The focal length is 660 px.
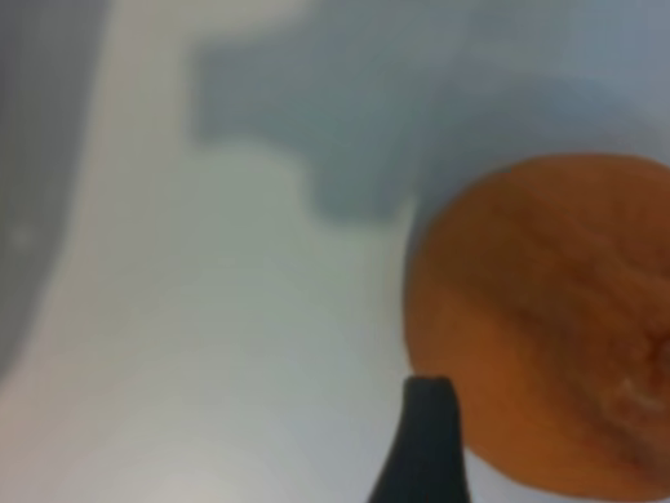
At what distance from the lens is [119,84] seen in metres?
0.137

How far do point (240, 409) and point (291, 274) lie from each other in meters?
0.030

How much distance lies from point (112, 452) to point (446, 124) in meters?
0.097

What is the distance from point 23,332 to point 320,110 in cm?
7.5

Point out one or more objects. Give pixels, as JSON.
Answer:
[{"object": "orange", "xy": [584, 319]}]

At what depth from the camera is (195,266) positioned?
139mm

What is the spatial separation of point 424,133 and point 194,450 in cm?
8.2

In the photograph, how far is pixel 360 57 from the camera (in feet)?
0.462

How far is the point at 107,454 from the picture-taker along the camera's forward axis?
13.8 cm

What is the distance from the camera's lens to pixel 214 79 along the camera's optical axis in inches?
5.46

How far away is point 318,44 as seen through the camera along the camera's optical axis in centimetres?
14.0

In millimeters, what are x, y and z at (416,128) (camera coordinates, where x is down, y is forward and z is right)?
(-27, 142, 18)

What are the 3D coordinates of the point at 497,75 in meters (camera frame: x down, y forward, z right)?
(-0.039, 0.143, 0.036)

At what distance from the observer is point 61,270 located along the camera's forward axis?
137 millimetres

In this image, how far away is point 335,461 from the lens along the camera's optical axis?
142 mm
